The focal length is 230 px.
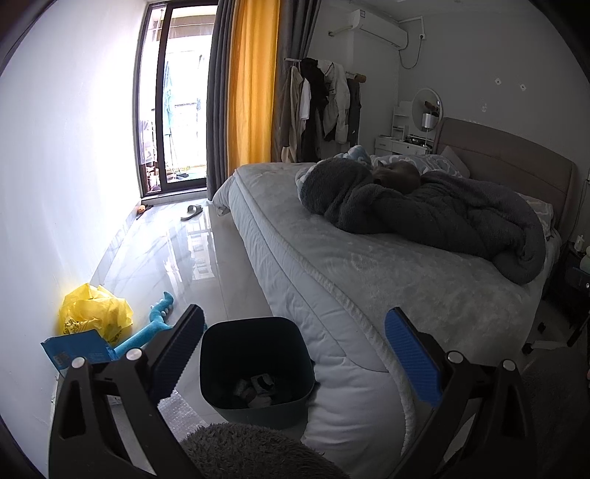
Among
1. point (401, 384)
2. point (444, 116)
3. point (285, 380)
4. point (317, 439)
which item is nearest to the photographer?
point (401, 384)

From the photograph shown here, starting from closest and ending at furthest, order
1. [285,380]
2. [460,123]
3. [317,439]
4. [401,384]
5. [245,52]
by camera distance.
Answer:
[401,384] → [317,439] → [285,380] → [245,52] → [460,123]

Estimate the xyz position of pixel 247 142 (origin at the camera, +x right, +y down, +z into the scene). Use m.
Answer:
(-0.406, -0.902, 1.837)

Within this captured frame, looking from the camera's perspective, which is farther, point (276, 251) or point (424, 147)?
point (424, 147)

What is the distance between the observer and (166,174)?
2.017 m

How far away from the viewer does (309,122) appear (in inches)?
69.58

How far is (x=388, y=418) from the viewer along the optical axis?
20.7 centimetres

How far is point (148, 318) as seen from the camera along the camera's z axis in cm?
77.7

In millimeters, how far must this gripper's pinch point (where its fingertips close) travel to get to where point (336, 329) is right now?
243

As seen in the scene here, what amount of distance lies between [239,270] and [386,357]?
3.162 feet

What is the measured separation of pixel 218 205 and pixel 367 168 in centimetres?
104.5

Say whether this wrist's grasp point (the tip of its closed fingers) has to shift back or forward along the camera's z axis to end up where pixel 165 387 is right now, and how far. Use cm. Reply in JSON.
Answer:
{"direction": "back", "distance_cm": 6.6}

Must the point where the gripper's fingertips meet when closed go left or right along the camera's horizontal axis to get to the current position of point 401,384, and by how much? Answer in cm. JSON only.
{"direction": "right", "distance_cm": 12.8}

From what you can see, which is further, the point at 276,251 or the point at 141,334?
the point at 141,334

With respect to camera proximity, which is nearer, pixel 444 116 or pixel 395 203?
pixel 395 203

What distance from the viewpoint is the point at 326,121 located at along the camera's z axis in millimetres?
2002

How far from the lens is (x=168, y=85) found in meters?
1.550

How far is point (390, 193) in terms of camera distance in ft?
1.691

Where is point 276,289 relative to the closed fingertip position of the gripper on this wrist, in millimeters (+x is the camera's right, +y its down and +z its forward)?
(-43, 79, 434)

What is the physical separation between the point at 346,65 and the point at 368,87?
38.2 cm

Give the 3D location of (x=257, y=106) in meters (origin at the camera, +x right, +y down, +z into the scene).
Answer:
(-0.325, -1.236, 1.744)

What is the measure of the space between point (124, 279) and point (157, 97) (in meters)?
1.755

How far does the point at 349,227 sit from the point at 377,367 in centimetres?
36.5

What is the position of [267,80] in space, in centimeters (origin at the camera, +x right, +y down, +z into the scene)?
(-23.2, -147.0, 162.8)

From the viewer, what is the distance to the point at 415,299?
327 mm

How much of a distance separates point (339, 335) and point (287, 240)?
0.903 feet

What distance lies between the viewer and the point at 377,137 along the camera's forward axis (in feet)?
7.985
